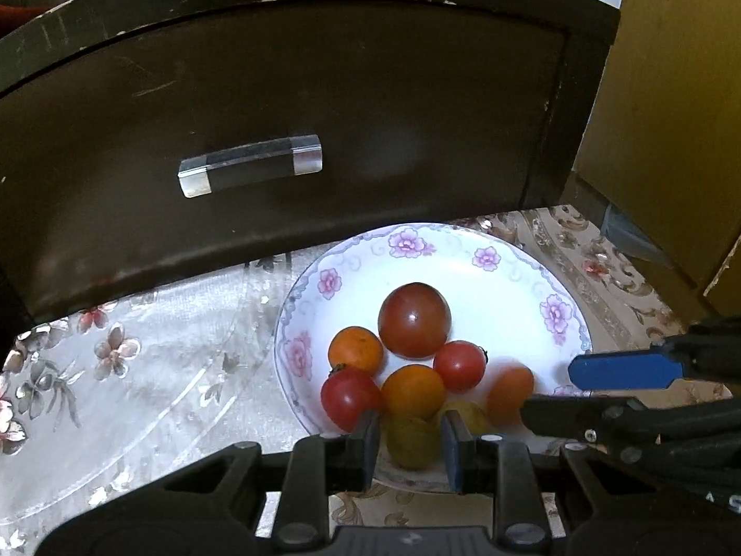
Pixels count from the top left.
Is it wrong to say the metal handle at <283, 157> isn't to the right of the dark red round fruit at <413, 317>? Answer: No
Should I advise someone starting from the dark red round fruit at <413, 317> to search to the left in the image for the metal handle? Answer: Yes
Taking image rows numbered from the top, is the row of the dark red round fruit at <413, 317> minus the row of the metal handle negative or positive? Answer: Positive
